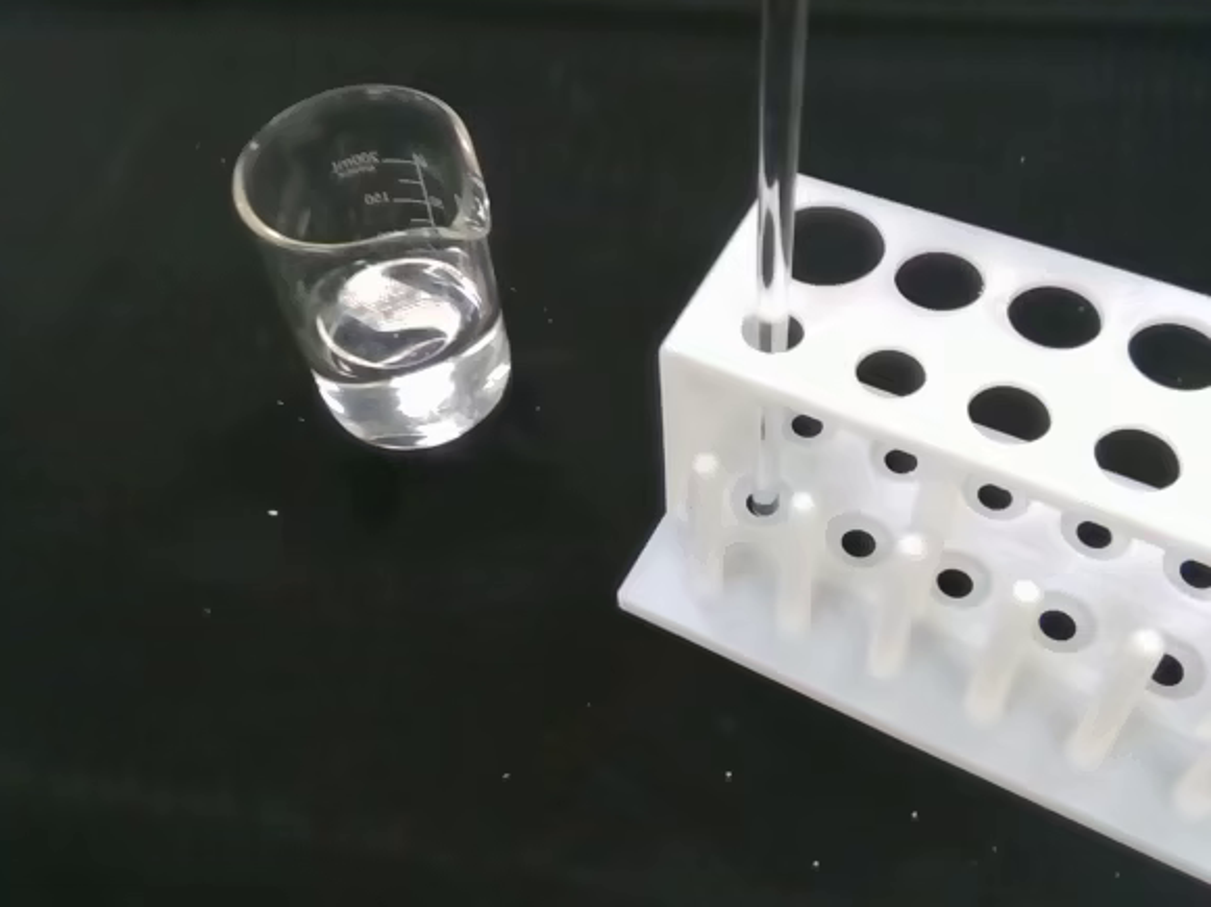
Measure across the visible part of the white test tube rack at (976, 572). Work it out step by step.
Real size ~ 13.3 cm
Opposite edges: (897, 737), (1046, 249)
Size in the image = sqrt((1046 - 897)**2 + (737 - 249)**2) = 510 px
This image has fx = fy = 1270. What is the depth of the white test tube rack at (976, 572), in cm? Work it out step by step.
Depth = focal length * real size / size in the image = 1270 * 13.3 / 510 = 33.1 cm
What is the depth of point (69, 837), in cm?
35.0
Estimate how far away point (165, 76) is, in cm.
54.1
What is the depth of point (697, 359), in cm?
31.5
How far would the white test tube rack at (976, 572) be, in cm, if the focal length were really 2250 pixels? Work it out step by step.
Depth = focal length * real size / size in the image = 2250 * 13.3 / 510 = 58.7 cm
